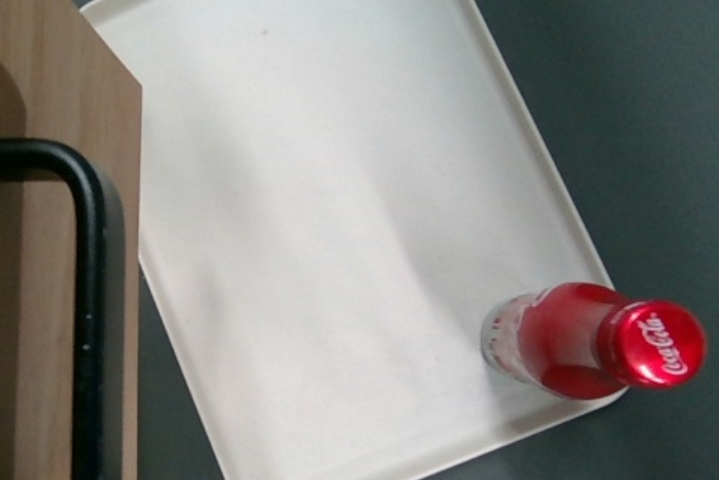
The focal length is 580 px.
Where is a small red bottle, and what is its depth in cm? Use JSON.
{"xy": [591, 343], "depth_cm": 21.4}
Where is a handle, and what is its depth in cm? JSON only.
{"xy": [86, 385], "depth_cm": 12.0}
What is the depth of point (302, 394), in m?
0.384
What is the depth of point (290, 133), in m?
0.395
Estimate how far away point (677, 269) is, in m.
0.361
